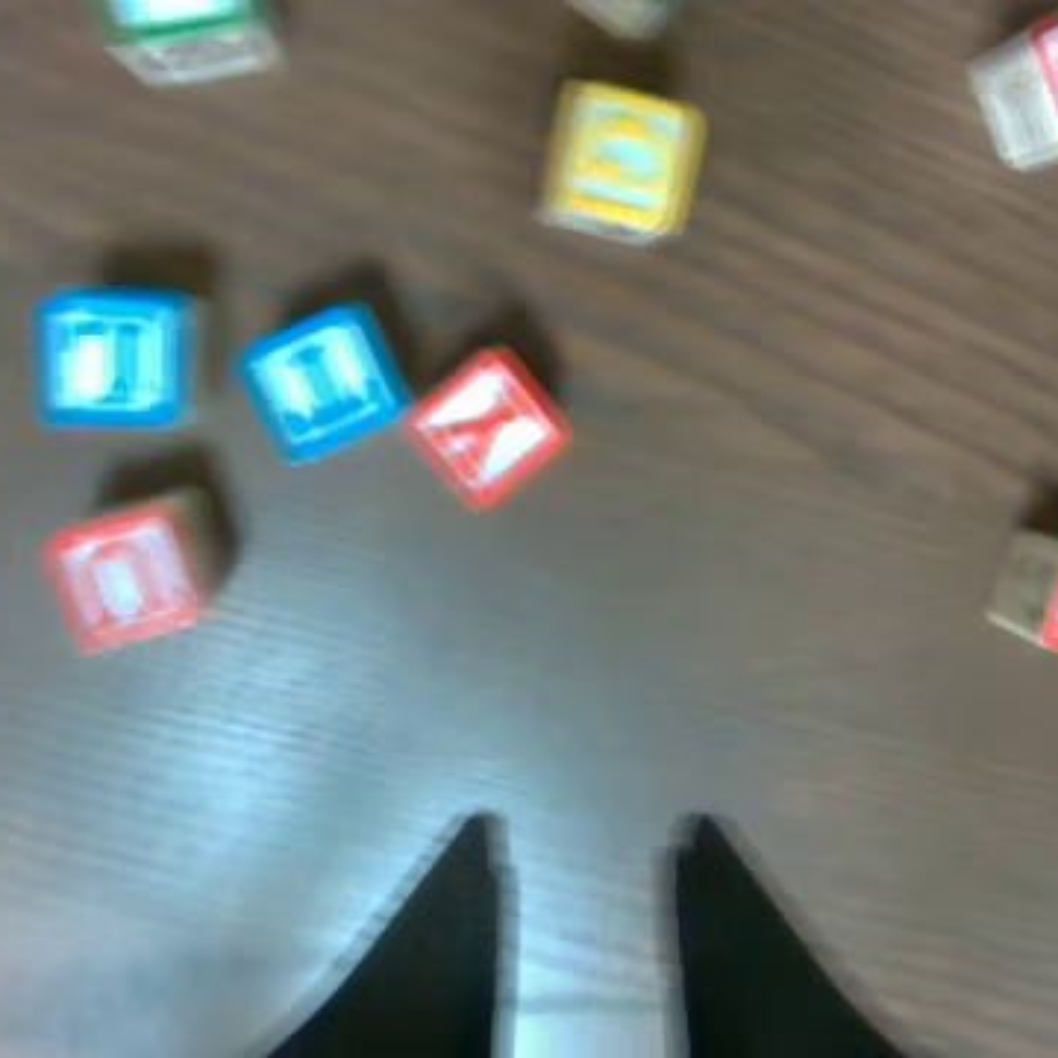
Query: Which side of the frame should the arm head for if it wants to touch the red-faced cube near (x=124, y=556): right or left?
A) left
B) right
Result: A)
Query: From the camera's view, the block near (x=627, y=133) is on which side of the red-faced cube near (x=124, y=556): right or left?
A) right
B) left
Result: A)
